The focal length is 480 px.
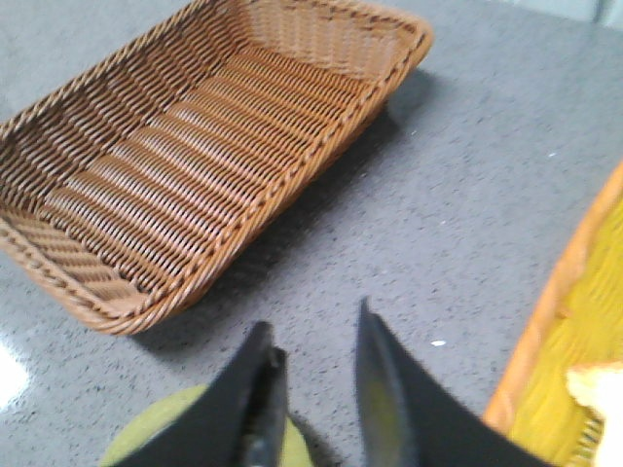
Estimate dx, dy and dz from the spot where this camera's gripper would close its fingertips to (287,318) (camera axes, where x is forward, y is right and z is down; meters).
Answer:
(0.206, -0.017, 0.033)

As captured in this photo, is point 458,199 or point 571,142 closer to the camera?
point 458,199

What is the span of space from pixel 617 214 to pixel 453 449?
0.27 metres

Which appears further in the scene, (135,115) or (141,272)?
(135,115)

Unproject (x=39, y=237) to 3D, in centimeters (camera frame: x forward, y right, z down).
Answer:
(34.2, -19.0, 1.1)

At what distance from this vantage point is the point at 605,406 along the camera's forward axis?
22.5 centimetres

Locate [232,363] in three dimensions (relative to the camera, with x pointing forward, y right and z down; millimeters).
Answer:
(90, -14, 27)

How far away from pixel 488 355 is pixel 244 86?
0.33 metres

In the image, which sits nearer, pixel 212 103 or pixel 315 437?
pixel 315 437

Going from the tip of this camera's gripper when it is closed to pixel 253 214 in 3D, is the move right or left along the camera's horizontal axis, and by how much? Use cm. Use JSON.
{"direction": "left", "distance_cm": 3.7}

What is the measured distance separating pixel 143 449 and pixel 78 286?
0.24 m

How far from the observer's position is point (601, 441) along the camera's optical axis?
0.735 ft

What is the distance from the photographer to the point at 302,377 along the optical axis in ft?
0.97

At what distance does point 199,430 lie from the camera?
7.1cm

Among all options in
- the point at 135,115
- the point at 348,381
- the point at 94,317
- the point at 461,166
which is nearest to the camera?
the point at 94,317

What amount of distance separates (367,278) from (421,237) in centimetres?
5.3

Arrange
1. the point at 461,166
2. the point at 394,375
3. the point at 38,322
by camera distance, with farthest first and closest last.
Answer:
1. the point at 461,166
2. the point at 38,322
3. the point at 394,375

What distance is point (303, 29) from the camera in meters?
0.47

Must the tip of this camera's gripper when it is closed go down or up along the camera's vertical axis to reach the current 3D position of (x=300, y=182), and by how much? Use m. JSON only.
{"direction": "up", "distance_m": 0.058}

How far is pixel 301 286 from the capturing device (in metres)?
0.34

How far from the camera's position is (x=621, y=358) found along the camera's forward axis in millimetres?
265

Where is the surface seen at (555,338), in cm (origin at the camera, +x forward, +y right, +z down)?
(24.2, 12.4, 5.8)

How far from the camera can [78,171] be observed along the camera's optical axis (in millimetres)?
419

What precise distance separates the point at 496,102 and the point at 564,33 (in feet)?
0.43

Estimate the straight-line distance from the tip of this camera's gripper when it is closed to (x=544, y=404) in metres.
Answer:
0.17

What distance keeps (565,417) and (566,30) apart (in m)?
0.41

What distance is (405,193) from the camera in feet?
1.25
